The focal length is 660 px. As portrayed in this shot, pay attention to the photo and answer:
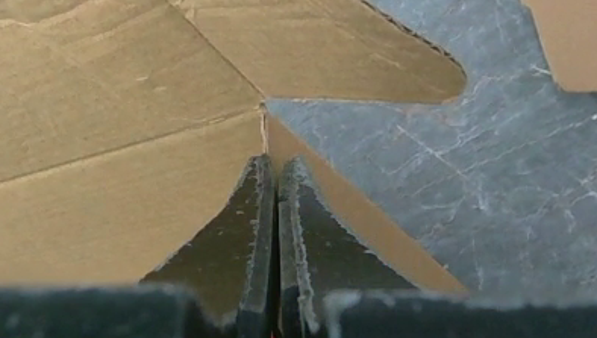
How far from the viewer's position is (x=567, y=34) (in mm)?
354

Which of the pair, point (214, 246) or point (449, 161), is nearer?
point (214, 246)

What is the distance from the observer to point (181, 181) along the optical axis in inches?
7.16

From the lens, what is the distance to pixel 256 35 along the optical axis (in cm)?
13.3

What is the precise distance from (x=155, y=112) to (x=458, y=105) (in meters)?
0.283

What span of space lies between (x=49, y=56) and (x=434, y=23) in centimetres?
33.9

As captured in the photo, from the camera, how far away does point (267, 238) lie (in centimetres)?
9.7

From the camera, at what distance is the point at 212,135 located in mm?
162

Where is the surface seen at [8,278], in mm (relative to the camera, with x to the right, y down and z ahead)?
(-116, 43, 264)

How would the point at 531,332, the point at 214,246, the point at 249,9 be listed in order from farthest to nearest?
the point at 249,9 > the point at 214,246 > the point at 531,332

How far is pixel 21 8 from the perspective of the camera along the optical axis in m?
0.132

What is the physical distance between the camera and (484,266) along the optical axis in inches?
14.09

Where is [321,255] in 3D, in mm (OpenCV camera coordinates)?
(3, 11, 90)

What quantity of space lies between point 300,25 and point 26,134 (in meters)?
0.084

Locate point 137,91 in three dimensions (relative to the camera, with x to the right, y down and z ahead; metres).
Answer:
(-0.038, -0.018, 0.151)

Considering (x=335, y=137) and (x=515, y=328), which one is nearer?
(x=515, y=328)

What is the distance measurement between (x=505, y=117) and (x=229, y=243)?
1.052 feet

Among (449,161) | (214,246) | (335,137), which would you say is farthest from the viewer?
(335,137)

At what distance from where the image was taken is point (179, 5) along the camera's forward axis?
12.8 centimetres

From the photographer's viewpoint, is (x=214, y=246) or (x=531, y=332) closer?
(x=531, y=332)

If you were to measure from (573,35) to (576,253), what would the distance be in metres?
0.117

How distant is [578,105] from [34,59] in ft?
1.014

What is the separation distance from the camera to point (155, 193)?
0.189 m
